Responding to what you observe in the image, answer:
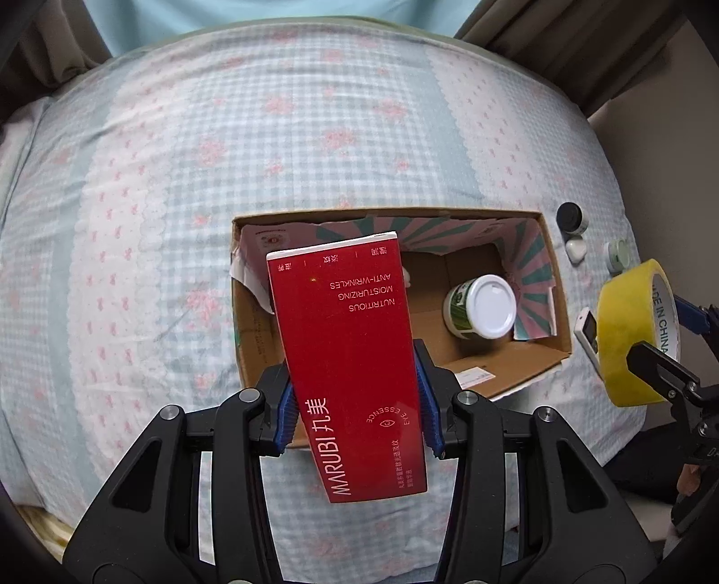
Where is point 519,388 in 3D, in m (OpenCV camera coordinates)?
(0.145, 0.100, 0.206)

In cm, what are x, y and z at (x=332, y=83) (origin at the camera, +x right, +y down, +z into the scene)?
(-4.5, -31.9, 36.9)

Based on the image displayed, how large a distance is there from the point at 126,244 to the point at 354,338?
34.6 centimetres

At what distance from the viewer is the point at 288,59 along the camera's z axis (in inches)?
14.34

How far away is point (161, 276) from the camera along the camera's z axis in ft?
0.855

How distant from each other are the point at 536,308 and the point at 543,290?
0.026 m

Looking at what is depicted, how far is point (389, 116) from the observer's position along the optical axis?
0.372 metres

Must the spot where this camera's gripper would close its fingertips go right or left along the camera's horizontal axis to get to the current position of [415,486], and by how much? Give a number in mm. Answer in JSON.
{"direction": "right", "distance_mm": 23}

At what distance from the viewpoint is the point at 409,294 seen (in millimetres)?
315

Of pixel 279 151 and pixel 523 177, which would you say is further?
pixel 523 177

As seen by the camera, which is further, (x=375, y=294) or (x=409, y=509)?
(x=409, y=509)

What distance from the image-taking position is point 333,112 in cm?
35.4

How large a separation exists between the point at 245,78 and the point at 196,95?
87 millimetres

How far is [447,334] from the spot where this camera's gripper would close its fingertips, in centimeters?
21.5

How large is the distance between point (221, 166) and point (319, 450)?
1.120 feet

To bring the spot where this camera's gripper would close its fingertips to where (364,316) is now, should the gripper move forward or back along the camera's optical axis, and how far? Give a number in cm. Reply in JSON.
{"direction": "back", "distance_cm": 4.5}

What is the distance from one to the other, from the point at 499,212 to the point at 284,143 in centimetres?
28.0

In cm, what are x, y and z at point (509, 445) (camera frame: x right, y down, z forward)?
(4.5, 5.1, 6.3)

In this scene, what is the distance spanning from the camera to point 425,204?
1.144ft

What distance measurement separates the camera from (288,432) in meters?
0.077

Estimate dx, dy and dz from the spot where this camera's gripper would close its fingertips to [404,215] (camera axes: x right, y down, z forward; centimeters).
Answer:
(3.9, -8.9, 10.4)

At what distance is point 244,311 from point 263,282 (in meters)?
0.055

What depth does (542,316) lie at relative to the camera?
279 millimetres

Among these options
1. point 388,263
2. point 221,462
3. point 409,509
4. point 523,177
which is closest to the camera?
point 221,462

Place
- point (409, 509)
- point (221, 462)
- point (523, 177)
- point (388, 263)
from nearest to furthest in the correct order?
point (221, 462)
point (388, 263)
point (409, 509)
point (523, 177)

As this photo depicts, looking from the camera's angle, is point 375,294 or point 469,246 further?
point 469,246

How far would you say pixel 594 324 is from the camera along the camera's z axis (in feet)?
1.215
